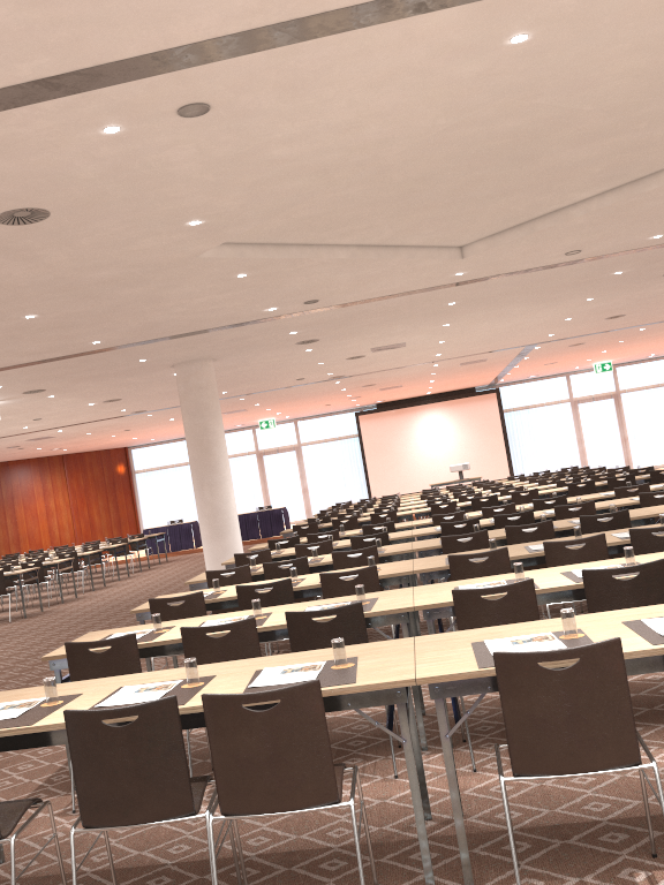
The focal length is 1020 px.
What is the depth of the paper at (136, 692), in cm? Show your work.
Endpoints: (93, 706), (181, 682)
Real size ≈ 40.0 cm
Apparent size = sqrt((181 - 93)^2 + (706 - 682)^2) = 91 px
Depth = focal length * real size / apparent size = 1020 * 40.0 / 91 = 448.4 cm
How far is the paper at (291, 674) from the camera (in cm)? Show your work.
Endpoints: (247, 686), (325, 662)
Real size ≈ 34.8 cm
Apparent size = sqrt((325 - 247)^2 + (686 - 662)^2) = 82 px
Depth = focal length * real size / apparent size = 1020 * 34.8 / 82 = 432.9 cm
